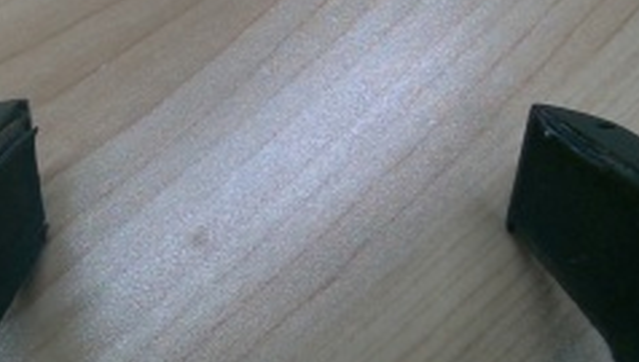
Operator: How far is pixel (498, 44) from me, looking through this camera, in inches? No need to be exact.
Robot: 5 inches
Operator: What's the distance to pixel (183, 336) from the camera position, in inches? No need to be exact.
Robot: 4 inches
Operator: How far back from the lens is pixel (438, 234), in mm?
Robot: 108 millimeters
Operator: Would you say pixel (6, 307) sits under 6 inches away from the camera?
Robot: yes
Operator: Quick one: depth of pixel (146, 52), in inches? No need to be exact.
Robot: 4 inches
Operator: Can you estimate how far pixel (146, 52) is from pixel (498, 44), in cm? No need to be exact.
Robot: 7 centimeters
